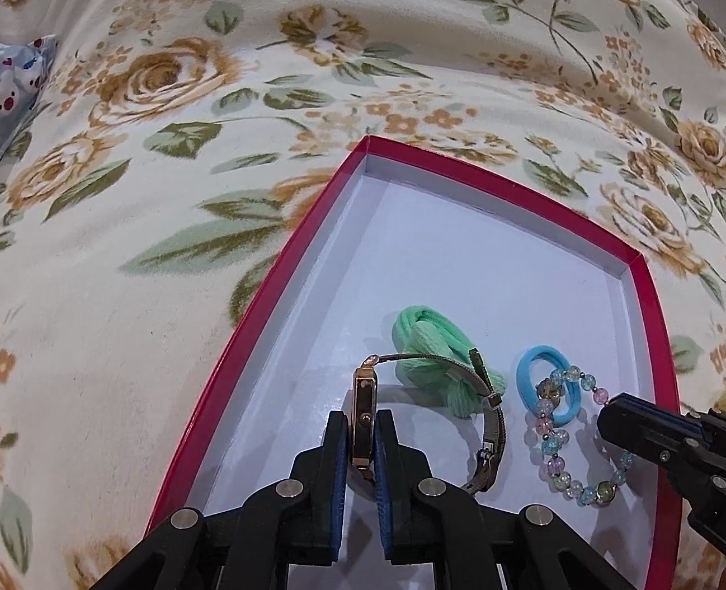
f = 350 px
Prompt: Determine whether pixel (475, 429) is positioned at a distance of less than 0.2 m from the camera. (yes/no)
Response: Yes

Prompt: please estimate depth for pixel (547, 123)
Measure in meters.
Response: Approx. 0.323 m

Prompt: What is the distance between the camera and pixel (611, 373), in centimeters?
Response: Approx. 15.9 cm

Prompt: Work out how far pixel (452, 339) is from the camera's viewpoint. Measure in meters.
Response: Approx. 0.143 m

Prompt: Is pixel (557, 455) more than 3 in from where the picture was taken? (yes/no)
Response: Yes

